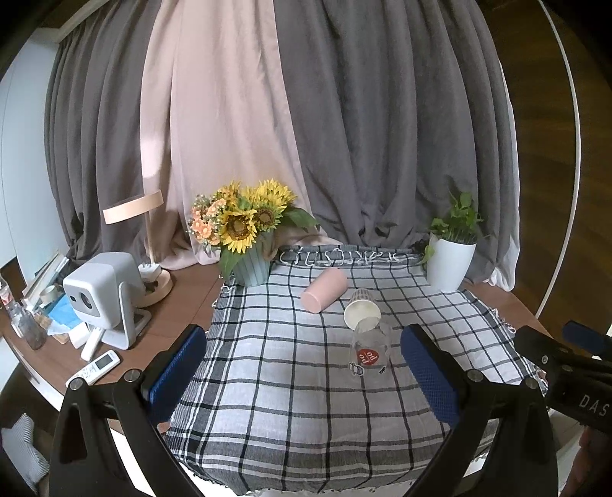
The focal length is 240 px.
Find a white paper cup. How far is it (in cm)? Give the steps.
Position in the image: (362, 306)
Endpoints: (343, 314), (375, 301)
Span in pixels = √((375 - 343)² + (314 - 301)²) = 35 px
Physical span ≈ 6.9 cm
Depth = focal length · physical span / span in pixels = 240 · 6.9 / 35 = 47.3 cm
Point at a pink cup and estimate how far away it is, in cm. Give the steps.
Position in the image: (330, 283)
Endpoints: (305, 308), (343, 272)
Span in pixels = √((343 - 305)² + (308 - 272)²) = 52 px
Physical span ≈ 12.5 cm
Depth = focal length · physical span / span in pixels = 240 · 12.5 / 52 = 57.7 cm
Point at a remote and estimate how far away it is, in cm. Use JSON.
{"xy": [113, 359], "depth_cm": 34.8}
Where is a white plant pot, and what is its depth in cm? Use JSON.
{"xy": [449, 263], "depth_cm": 53.8}
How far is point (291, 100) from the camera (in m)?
0.581
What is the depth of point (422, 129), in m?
0.567
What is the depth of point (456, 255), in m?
0.518
